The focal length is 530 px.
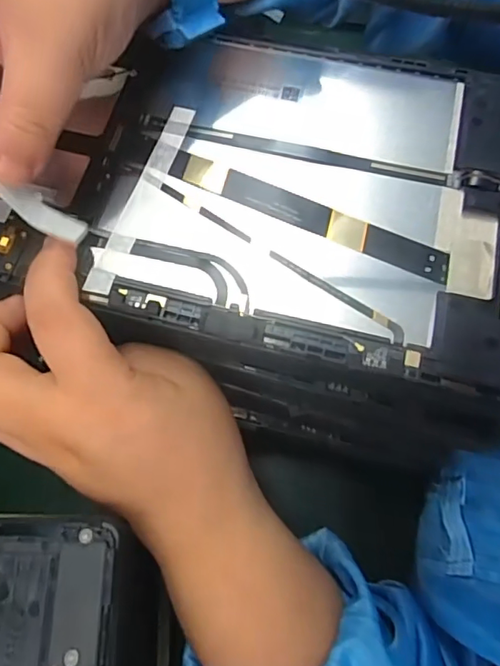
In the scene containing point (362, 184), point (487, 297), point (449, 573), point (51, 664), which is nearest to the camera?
point (51, 664)

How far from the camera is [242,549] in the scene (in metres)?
0.207

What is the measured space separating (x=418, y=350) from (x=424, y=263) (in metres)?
0.036

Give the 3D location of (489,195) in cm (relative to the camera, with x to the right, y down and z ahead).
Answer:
(9.4, -5.4, 20.7)

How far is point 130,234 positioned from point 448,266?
0.402 ft

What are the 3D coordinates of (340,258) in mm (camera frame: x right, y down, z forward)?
(35, -29, 203)

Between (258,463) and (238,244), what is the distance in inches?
7.37

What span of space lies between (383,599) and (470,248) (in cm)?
16.8

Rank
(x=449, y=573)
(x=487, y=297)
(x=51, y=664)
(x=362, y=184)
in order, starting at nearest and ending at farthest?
(x=51, y=664)
(x=487, y=297)
(x=362, y=184)
(x=449, y=573)

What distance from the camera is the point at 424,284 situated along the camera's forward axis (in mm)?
199

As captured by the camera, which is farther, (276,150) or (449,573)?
(449,573)

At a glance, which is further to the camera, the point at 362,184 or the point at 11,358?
the point at 362,184

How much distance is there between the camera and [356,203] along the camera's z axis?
0.212m

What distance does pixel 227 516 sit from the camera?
0.677 ft

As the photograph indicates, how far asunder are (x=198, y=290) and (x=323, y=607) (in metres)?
0.135

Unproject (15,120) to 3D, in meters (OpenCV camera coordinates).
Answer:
(-0.076, -0.069, 0.168)

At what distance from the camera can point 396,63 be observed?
0.235 metres

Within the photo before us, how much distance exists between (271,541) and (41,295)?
0.130m

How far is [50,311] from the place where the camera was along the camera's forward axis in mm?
180

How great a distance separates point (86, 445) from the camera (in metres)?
0.186

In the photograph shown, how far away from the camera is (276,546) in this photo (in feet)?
0.719

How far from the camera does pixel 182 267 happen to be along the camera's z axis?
0.202 meters

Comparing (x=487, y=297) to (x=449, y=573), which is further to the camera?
(x=449, y=573)
